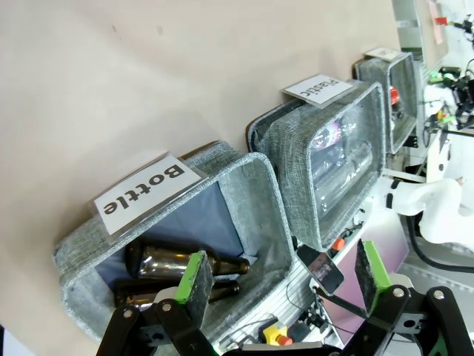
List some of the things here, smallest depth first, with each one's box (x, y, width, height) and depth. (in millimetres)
1. brown glass bottle: [114, 279, 126, 31]; 293 mm
2. brown glass bottle: [126, 240, 124, 39]; 296 mm
3. gray fabric bin: [247, 81, 138, 170]; 351 mm
4. gray fabric bin: [54, 142, 239, 201]; 387 mm
5. clear plastic bottle: [311, 113, 46, 38]; 445 mm
6. clear plastic bottle: [310, 141, 36, 41]; 513 mm
7. clear plastic bottle: [313, 142, 60, 76]; 521 mm
8. black smartphone: [296, 245, 48, 50]; 673 mm
9. gray fabric bin: [354, 53, 68, 101]; 675 mm

